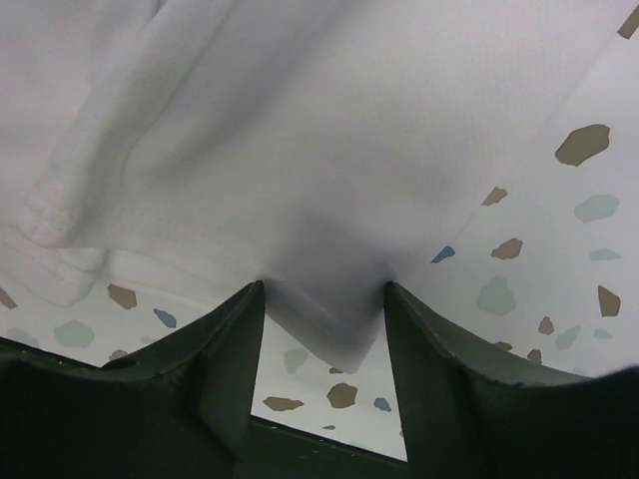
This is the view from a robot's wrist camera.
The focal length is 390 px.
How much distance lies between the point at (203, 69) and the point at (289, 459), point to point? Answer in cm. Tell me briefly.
The segment joining the point at (203, 69) and the point at (289, 459) has a length of 20.0cm.

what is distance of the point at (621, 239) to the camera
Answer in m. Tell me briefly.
The distance between the lens and the point at (621, 239) is 0.139m.

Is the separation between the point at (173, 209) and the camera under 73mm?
no

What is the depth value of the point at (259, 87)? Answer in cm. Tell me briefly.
In camera coordinates, the point at (259, 87) has a depth of 11.3cm.

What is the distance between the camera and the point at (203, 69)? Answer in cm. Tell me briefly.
The estimated depth of the point at (203, 69) from the camera is 10.8cm.

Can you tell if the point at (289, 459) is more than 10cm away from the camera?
yes

